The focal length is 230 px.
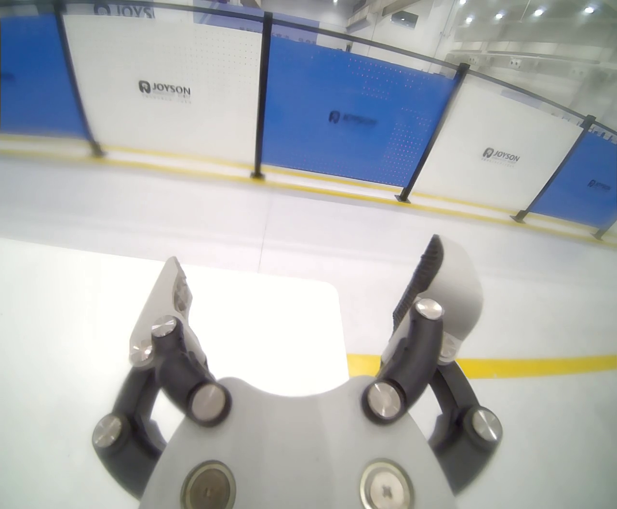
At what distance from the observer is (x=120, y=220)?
144.3 cm

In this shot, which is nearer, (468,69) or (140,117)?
(468,69)

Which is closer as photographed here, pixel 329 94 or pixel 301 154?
pixel 329 94

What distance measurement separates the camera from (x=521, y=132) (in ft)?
6.282

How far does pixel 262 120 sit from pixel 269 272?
130.9 cm

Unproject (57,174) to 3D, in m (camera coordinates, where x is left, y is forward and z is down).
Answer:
(1.924, 1.683, -0.546)

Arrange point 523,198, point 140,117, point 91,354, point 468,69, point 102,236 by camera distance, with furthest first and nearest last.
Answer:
point 523,198 > point 140,117 > point 468,69 > point 102,236 > point 91,354

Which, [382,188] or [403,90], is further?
[382,188]

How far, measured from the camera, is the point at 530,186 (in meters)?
2.260

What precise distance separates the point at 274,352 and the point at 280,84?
1941 mm

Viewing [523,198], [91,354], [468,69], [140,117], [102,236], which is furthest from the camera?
[523,198]

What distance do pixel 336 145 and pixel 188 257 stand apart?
150.0 centimetres

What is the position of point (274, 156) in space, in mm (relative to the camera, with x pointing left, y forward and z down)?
(266, 2079, -784)

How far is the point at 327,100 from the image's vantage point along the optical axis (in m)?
1.795

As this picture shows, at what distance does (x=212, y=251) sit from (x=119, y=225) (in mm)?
631

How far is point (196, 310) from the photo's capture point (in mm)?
400

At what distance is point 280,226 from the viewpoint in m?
1.639

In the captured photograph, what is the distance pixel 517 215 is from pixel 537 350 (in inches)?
73.06

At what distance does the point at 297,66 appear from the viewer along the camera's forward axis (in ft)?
5.423

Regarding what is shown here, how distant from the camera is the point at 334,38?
1552 millimetres

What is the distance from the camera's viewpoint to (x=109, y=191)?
1.632 meters

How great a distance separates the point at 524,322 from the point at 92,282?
2.015 meters

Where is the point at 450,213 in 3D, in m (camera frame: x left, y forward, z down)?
(-1.400, 2.185, -0.293)
